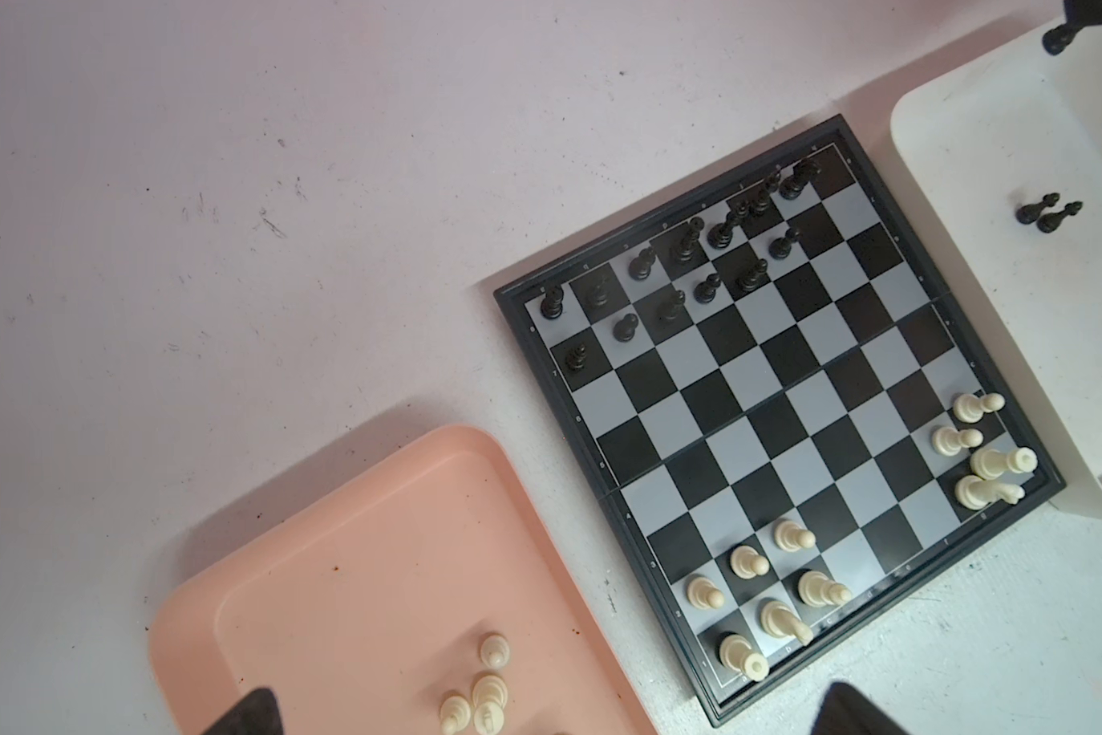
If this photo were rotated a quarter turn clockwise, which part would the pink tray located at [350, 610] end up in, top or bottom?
Top.
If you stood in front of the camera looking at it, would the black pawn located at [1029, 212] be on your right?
No.
